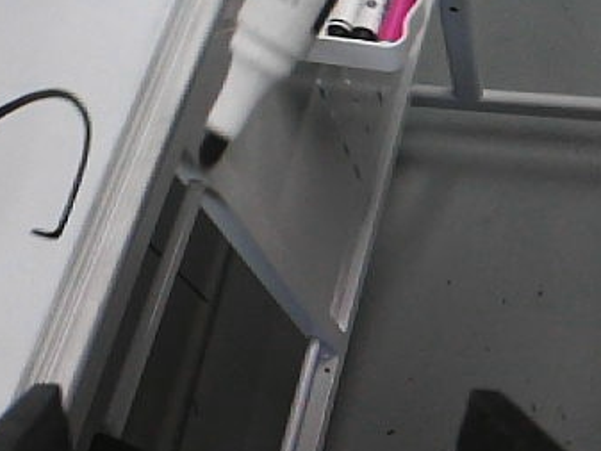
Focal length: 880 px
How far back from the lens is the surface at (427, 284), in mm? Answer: 1166mm.
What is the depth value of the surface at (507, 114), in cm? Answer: 124.5cm.
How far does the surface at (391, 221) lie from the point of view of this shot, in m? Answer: 1.217m.
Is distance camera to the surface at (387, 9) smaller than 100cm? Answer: Yep.
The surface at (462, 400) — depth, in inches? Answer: 42.8in.
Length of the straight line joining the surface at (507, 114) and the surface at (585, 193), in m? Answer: 0.160m.
